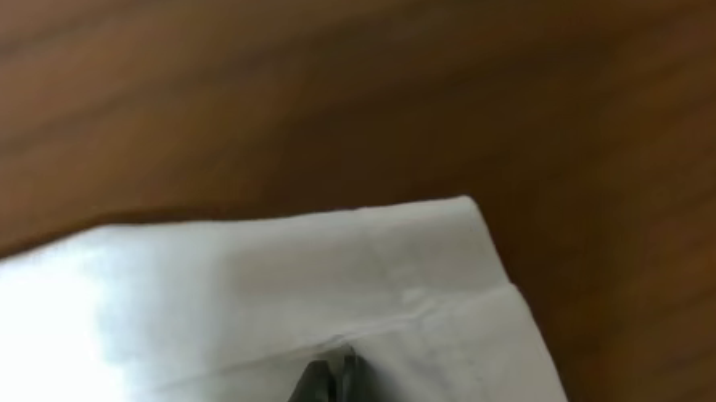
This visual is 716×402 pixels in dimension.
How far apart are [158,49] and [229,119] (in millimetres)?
23

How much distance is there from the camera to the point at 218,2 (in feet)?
0.36

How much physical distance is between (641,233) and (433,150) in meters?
0.04

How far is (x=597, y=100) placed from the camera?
0.10 m

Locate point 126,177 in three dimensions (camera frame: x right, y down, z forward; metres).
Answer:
(-0.050, -0.005, 0.110)

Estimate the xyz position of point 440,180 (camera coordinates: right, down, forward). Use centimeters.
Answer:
(1.5, -0.4, 10.0)

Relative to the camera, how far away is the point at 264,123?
106mm

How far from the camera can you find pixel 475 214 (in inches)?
3.89

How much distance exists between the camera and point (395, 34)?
10.3 cm

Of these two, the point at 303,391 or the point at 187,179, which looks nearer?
the point at 303,391

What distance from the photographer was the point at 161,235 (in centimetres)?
10.7

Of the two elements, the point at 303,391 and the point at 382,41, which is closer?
the point at 303,391

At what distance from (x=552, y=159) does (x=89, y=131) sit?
9.6cm

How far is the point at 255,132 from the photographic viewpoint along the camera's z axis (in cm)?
10.6

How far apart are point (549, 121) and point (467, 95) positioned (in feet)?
0.05

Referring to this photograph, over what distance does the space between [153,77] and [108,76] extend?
11 mm

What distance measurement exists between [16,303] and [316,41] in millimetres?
86

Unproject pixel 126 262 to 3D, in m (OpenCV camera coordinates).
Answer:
(-0.049, 0.013, 0.107)

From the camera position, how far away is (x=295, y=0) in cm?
10.6

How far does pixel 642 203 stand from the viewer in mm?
95

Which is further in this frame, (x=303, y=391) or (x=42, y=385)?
(x=42, y=385)
